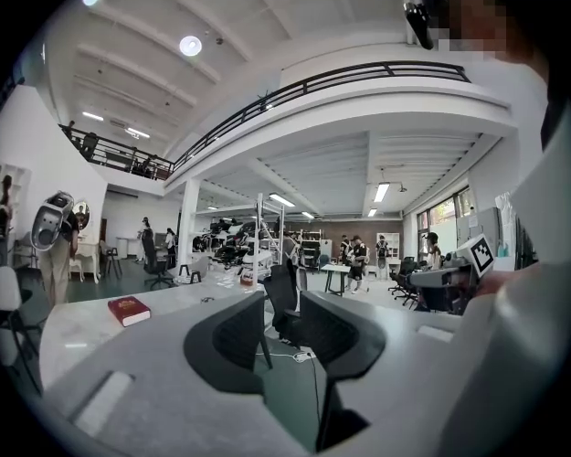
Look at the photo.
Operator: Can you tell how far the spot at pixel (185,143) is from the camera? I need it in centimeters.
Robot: The camera is 456.0 cm from the spot at pixel (185,143).
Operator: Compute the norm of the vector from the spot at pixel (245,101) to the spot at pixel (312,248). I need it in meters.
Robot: It's about 5.551 m.
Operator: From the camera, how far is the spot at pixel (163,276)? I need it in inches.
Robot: That's 93.0 in.
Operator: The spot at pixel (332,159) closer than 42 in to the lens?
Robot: no
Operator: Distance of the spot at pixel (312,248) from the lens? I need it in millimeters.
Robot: Roughly 5668 mm.
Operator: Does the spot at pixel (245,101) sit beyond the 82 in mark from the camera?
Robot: yes
